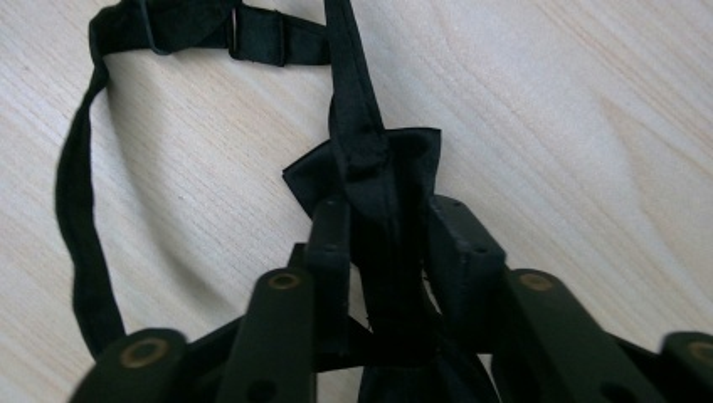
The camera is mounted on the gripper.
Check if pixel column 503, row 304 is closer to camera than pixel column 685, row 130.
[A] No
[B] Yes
[B] Yes
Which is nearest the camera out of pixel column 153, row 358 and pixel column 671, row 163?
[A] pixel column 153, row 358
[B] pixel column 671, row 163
[A] pixel column 153, row 358
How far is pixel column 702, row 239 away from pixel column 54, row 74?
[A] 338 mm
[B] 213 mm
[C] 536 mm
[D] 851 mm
[B] 213 mm
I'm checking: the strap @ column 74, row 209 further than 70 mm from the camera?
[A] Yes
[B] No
[A] Yes
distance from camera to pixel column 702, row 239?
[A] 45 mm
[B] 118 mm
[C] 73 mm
[B] 118 mm
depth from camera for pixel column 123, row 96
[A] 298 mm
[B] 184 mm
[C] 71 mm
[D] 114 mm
[D] 114 mm
